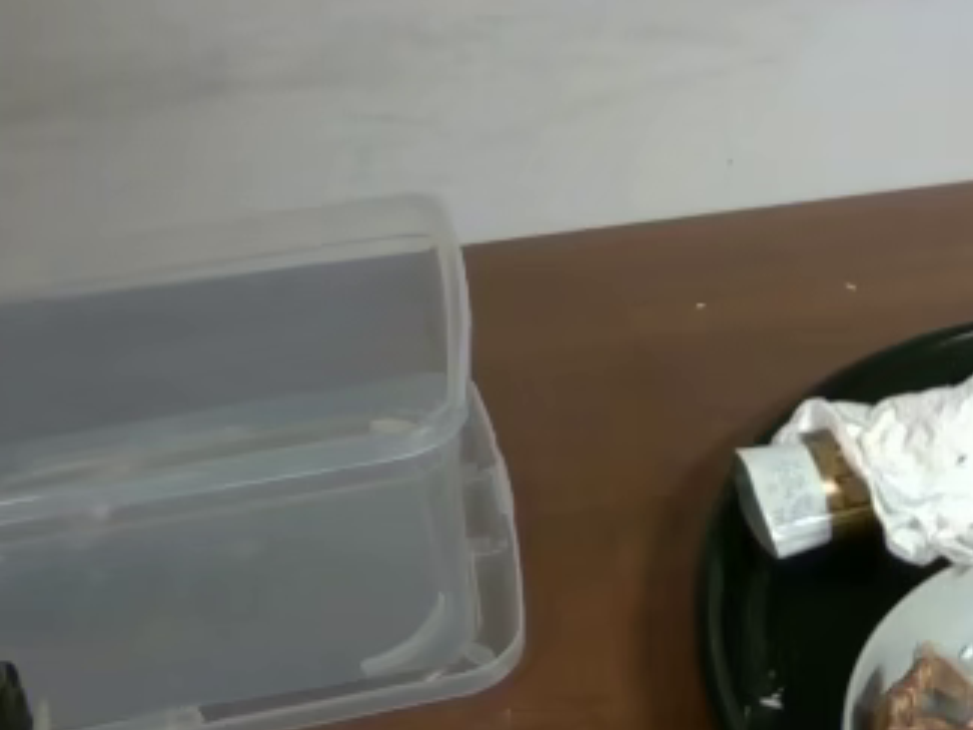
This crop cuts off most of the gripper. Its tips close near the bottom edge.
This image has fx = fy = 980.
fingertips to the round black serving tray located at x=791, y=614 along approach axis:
0.184 metres
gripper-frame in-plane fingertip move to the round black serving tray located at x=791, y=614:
right 0.092 metres, then down 0.144 metres
